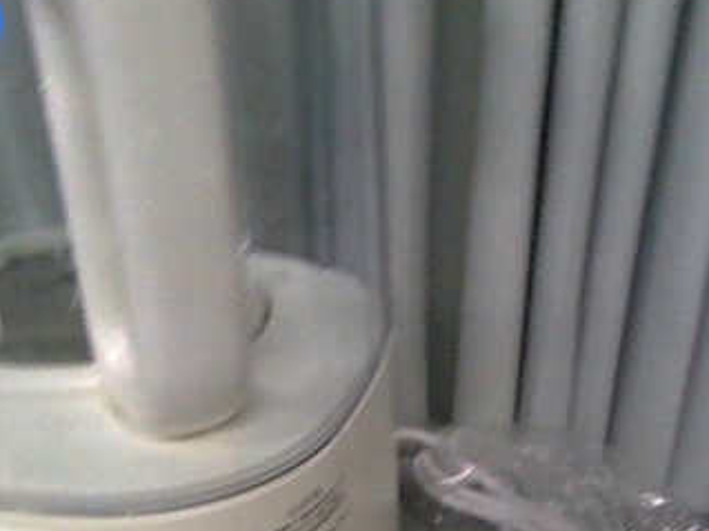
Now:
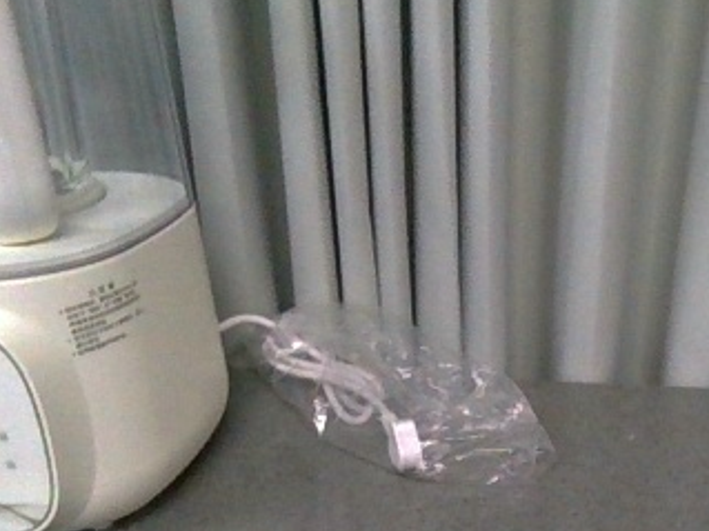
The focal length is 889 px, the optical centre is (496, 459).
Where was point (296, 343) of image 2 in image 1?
[467, 468]
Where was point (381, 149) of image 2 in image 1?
[610, 232]
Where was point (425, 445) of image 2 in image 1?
out of view
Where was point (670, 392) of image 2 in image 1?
out of view
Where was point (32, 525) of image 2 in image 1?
out of view
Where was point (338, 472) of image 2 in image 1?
out of view
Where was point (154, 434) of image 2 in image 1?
out of view
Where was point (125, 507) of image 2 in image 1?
out of view
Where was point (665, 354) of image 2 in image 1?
out of view
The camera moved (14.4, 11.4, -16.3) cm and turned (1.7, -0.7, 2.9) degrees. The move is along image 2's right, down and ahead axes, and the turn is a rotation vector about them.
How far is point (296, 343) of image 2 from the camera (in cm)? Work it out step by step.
In image 1: (467, 468)
Lens distortion: small
With the camera's turn undone = (467, 468) rotated by (-1.7, 0.7, -2.9) degrees = (479, 496)
Disparity in x = 479 - 296 = 183 px
Pixels from centre = 479 - 496 = -17 px
Depth = (focal length * move right - pixels from centre * move ahead) / disparity = (889 * 14.4 - (-17) * (-16.3)) / 183 = (12801.6 - 277.1) / 183 = 12524.5 / 183 = 68.4 cm
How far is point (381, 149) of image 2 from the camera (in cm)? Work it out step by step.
In image 1: (610, 232)
Lens distortion: small
With the camera's turn undone = (610, 232) rotated by (-1.7, 0.7, -2.9) degrees = (609, 254)
Disparity in x = 609 - 381 = 228 px
Pixels from centre = 609 - 496 = 113 px
Depth = (focal length * move right - pixels from centre * move ahead) / disparity = (889 * 14.4 - 113 * (-16.3)) / 228 = (12801.6 - (-1841.9)) / 228 = 14643.5 / 228 = 64.2 cm
